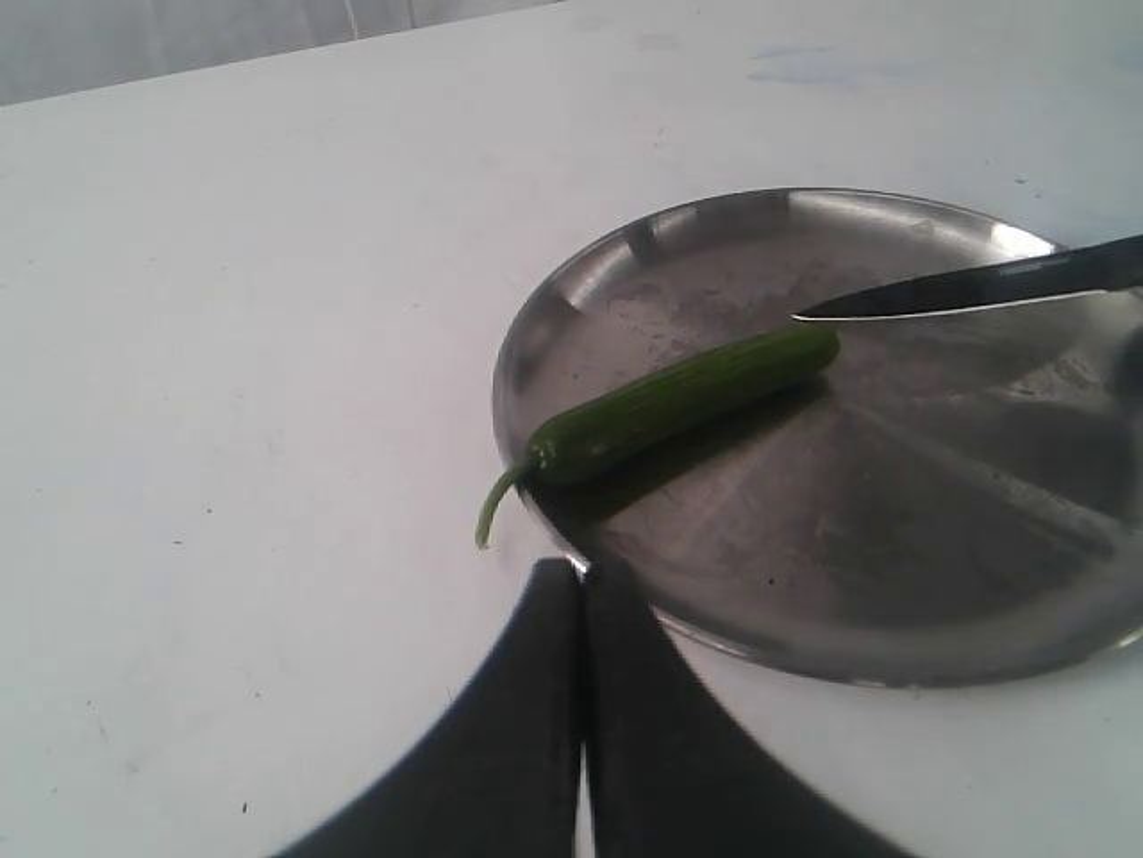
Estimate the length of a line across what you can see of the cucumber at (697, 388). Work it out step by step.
True span ≈ 14.3 cm
Edges: (486, 499), (818, 325)
Apparent span = sqrt((818 - 486)^2 + (499 - 325)^2) = 375 px
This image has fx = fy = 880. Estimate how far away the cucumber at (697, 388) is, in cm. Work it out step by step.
Distance = focal length * true span / apparent span = 880 * 14.3 / 375 = 33.6 cm
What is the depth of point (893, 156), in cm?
47.7
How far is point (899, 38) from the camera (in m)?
0.615
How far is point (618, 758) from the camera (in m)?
0.073
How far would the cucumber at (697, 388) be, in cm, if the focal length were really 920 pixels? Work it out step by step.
Distance = focal length * true span / apparent span = 920 * 14.3 / 375 = 35.1 cm
